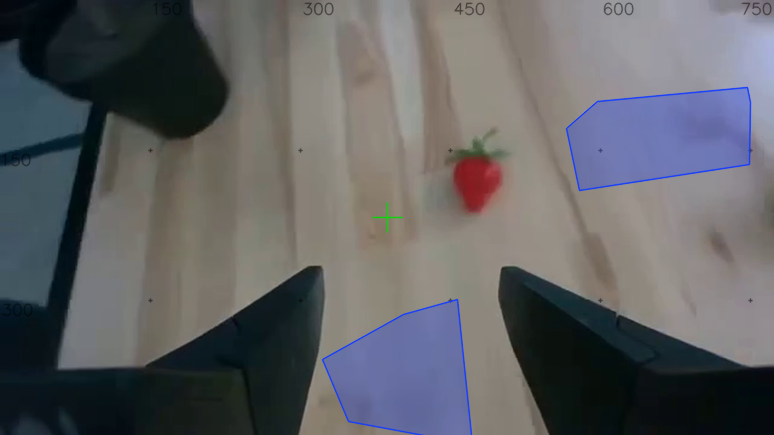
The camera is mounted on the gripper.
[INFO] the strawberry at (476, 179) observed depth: 10 inches
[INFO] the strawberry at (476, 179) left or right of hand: right
